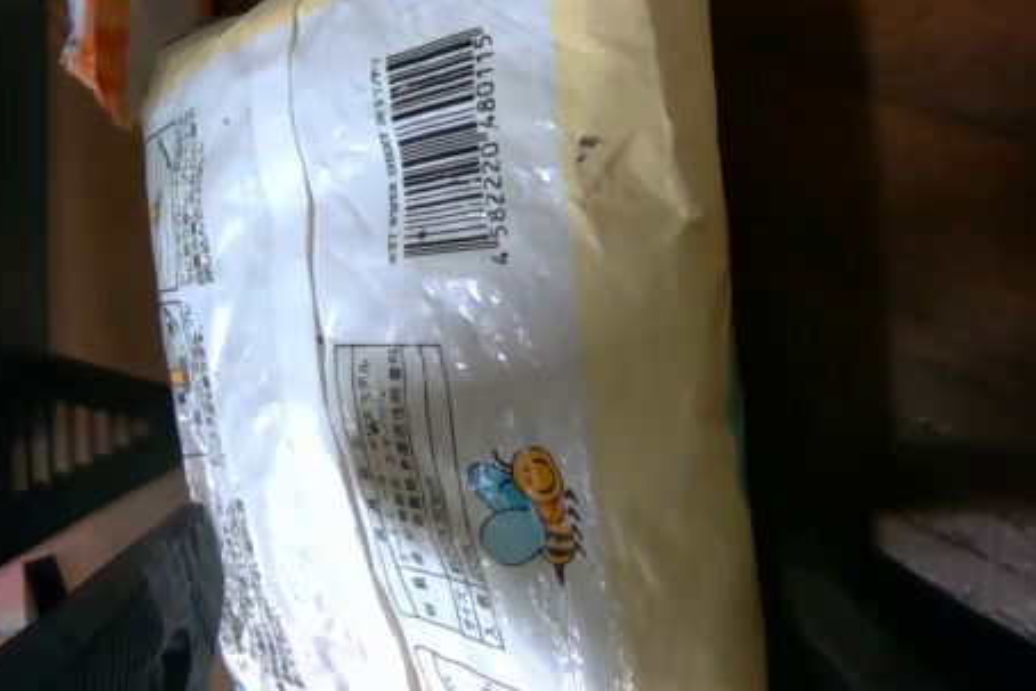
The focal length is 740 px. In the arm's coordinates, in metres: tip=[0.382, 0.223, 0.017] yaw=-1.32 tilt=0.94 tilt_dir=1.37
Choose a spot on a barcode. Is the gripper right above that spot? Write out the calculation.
Barcode: pixel (436, 78)
Going straight down, the gripper lands at: (450, 548)
Offset right in the image ≈ 0.006 m
Offset up in the image ≈ 0.057 m
Image right, in the arm's axes = (cos(yaw), sin(yaw)) = (cos(-1.32), sin(-1.32)) = (0.248, -0.969)
Image up, in the arm's axes = (-sin(yaw), cos(yaw)) = (0.969, 0.248)
Move = offset right * image right + offset up * image up = 0.006 * (0.248, -0.969) + 0.057 * (0.969, 0.248) = (0.057, 0.008) m
Goal = tip + move = (0.382, 0.223) + (0.057, 0.008) = (0.439, 0.231) m
Length of the move = sqrt(0.057^2 + 0.008^2) = 0.058 m
Lined up (within 0.02 m)? 0.058 >= 0.02, so no
